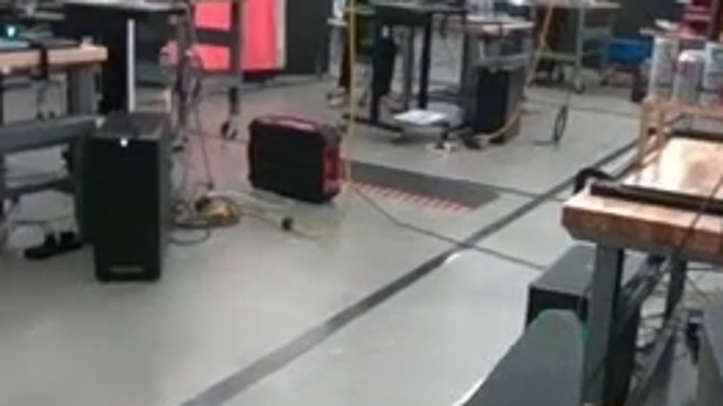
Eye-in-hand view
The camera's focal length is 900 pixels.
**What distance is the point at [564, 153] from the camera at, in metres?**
5.774 m

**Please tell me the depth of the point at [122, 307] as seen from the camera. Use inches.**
135.3 in

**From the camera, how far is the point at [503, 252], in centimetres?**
412.5 cm

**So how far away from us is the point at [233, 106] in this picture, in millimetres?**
5781 mm

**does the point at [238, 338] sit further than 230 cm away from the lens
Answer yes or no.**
Yes

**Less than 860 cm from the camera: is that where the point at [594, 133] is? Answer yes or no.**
Yes

